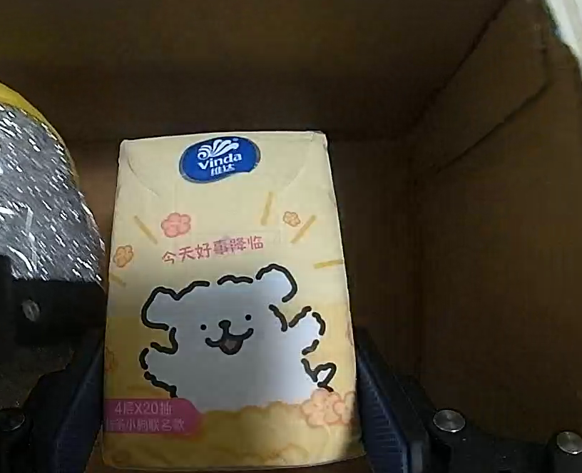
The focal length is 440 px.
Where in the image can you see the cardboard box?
(501, 177)

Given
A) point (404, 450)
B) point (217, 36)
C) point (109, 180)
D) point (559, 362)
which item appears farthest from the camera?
point (109, 180)

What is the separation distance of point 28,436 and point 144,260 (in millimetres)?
53

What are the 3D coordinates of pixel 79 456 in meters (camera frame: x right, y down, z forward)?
(-0.041, 0.045, 0.072)

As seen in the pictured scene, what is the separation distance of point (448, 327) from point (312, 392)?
8.1cm

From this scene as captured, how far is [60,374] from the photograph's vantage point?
3.19 inches

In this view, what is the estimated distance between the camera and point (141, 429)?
8.8 centimetres

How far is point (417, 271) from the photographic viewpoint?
6.70 inches

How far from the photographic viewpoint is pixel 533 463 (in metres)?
0.070

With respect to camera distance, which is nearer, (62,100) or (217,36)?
(217,36)

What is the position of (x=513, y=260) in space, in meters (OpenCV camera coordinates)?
(0.067, 0.008, 0.118)

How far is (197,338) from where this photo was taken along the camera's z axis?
0.097 m

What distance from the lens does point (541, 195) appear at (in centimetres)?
10.4

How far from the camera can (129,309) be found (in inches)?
3.91

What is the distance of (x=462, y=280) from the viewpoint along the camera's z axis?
0.484ft

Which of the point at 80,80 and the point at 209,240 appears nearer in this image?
the point at 209,240

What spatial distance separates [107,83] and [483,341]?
0.155 m

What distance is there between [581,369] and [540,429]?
2.5 cm
